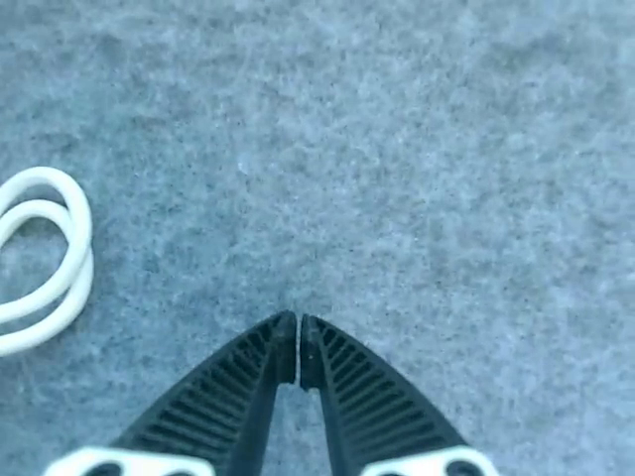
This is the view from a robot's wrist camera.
**Give the 3D distance separating point column 27, row 54 and point column 187, row 257. Answer in a sentence.**
The vector from point column 27, row 54 to point column 187, row 257 has a length of 98 millimeters.

**Camera-to-point column 8, row 95 range? Answer in a sentence.**
Along the camera's viewing axis, point column 8, row 95 is 158 millimeters out.

**Along the viewing direction, how far away is point column 427, row 355? Answer in a sentence.**
From the lens, point column 427, row 355 is about 132 millimeters away.

